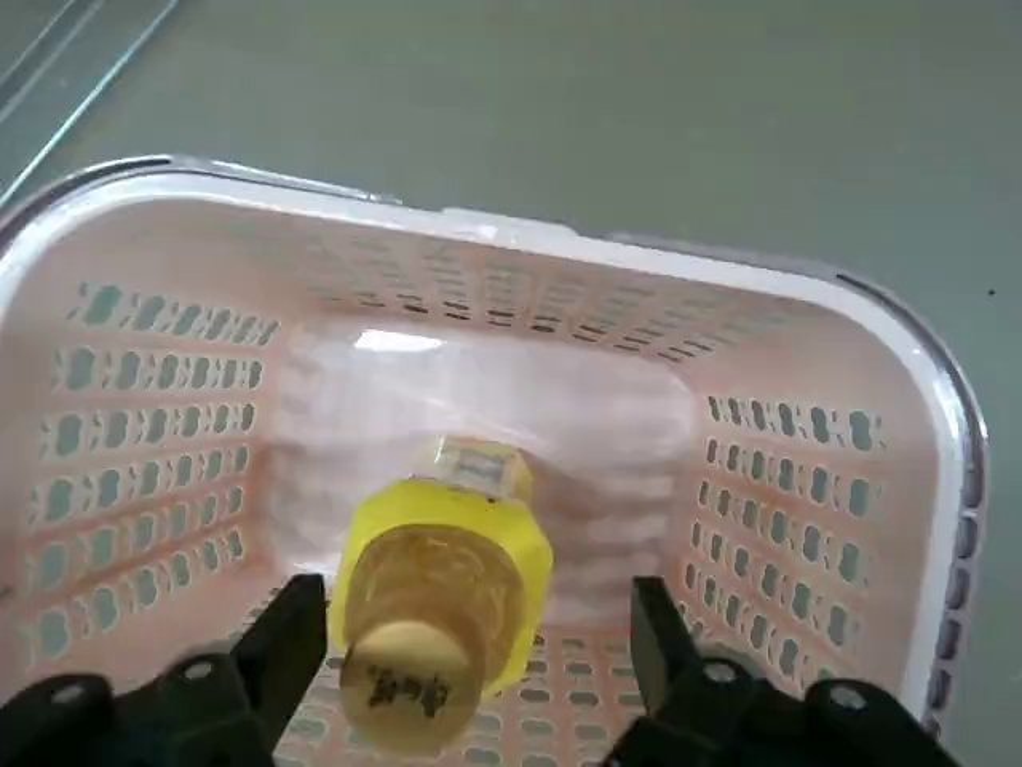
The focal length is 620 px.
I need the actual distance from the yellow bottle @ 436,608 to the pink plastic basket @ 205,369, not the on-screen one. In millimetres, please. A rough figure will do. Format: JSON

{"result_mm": 193}

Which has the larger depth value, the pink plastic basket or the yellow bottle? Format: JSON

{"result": "pink plastic basket"}

